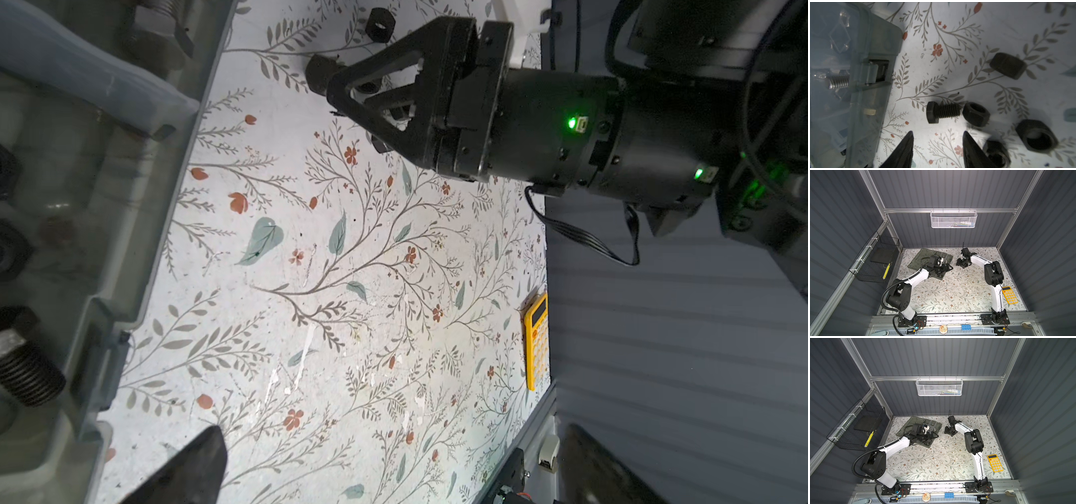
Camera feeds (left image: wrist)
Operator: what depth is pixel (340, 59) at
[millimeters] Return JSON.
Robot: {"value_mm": 250}
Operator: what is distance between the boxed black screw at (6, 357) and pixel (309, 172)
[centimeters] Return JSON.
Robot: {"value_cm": 16.4}
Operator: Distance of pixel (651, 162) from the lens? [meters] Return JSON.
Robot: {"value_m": 0.166}
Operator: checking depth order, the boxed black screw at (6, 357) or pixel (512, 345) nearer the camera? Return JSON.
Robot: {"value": "boxed black screw at (6, 357)"}
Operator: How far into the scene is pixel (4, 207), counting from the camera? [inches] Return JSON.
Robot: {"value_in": 4.8}
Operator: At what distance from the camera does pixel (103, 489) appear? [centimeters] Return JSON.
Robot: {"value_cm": 14.7}
